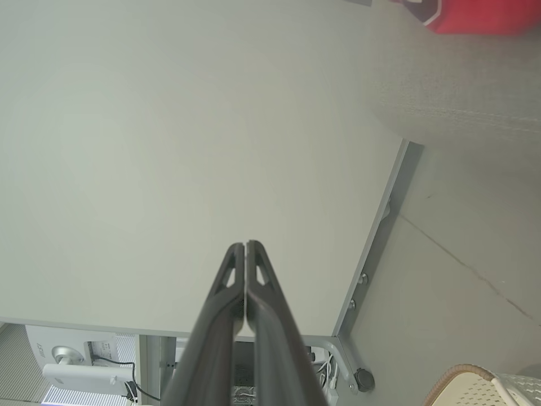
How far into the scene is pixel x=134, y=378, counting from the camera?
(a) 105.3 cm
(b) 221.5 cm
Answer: a
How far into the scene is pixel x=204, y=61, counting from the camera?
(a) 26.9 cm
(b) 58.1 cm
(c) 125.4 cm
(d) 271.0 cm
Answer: b
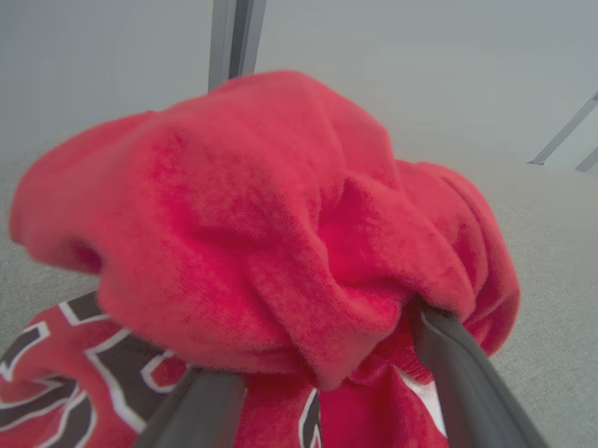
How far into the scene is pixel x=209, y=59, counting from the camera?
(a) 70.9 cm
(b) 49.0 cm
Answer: b
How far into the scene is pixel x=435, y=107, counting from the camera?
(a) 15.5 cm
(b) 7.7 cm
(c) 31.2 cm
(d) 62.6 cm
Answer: d
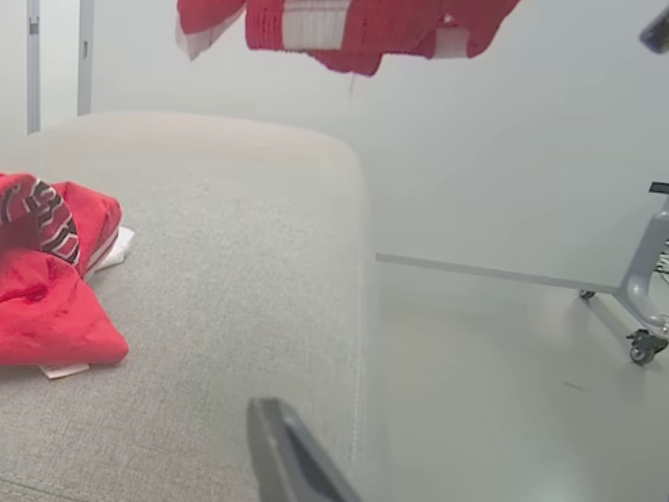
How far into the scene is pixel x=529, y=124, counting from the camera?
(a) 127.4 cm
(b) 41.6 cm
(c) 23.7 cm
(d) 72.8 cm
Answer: a
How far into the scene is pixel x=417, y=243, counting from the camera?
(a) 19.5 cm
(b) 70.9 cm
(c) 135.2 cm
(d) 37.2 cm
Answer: c
